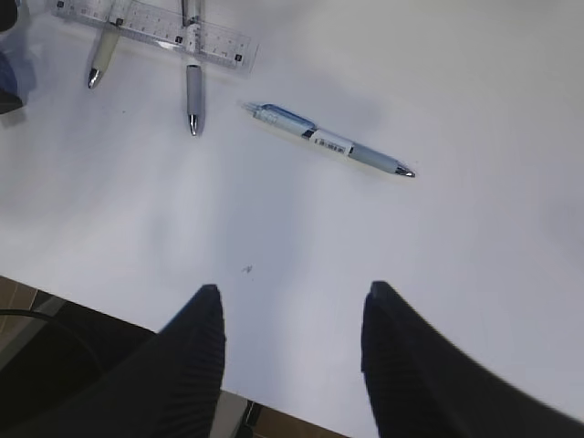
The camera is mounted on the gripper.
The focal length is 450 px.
Question: The pen @ <268, 113> — left of the gripper or not?
Answer: yes

Question: How much reach is still needed along the approach axis to get level with the pen @ <268, 113>?
Answer: 25.6 centimeters

